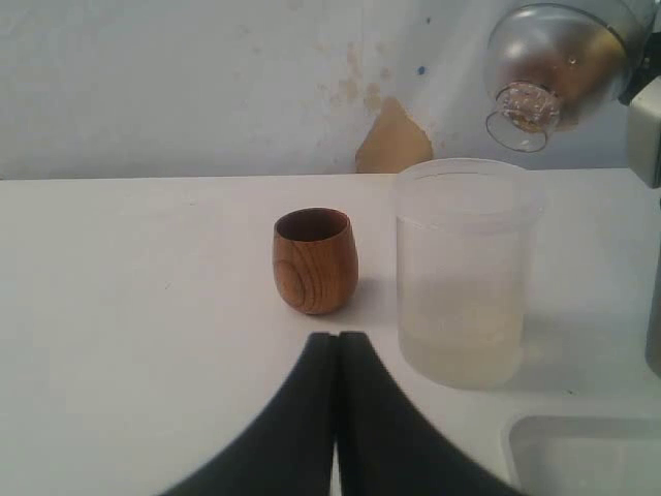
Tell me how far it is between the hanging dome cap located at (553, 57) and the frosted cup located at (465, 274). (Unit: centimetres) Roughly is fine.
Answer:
13 cm
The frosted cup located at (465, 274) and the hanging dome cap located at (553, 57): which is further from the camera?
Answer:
the frosted cup
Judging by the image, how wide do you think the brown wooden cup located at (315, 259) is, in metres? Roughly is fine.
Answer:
0.07 m
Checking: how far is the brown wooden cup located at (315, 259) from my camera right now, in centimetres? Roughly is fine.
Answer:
40 cm
